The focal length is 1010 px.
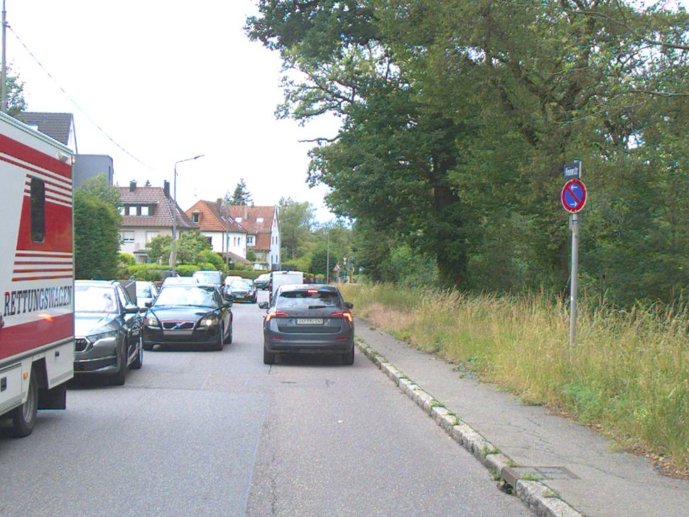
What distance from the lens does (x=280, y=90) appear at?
68.8 metres

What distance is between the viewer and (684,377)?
29.2ft

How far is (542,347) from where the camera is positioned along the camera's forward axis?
14.5 m

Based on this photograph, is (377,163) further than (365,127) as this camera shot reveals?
No

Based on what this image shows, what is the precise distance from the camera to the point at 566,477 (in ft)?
25.4

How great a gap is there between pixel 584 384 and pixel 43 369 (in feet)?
19.3

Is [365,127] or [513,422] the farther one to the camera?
[365,127]

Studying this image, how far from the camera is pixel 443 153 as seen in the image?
36.1 meters

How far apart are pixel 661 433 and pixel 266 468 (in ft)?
11.3

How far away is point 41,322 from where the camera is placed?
9.71 metres

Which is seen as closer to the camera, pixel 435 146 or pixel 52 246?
pixel 52 246

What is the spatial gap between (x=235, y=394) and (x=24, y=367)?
17.6 feet

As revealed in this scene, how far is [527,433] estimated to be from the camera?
386 inches

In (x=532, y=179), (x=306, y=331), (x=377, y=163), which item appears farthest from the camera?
(x=377, y=163)

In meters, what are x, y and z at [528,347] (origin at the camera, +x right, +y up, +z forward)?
(2.67, -1.24, 14.82)

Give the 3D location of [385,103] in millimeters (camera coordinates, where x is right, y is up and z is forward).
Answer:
(1397, 5105, 35197)

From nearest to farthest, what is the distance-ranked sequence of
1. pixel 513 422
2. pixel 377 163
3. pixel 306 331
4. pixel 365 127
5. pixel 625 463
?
pixel 625 463, pixel 513 422, pixel 306 331, pixel 377 163, pixel 365 127

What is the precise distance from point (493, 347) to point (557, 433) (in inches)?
237

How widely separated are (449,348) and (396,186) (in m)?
14.2

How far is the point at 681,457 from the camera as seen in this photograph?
8.28 meters

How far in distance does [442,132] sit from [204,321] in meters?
15.7

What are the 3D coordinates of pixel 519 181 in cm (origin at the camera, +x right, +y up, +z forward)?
(386, 162, 2256)

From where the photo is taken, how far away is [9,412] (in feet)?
27.9
